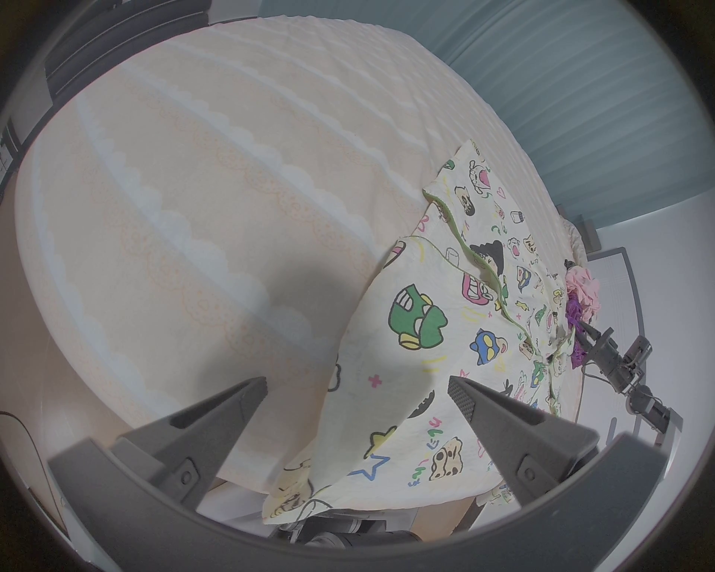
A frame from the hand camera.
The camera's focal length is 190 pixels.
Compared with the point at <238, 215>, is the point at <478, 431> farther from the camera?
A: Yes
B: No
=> B
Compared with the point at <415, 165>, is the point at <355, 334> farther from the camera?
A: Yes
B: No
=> B
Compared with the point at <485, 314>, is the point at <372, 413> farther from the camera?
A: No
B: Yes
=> A
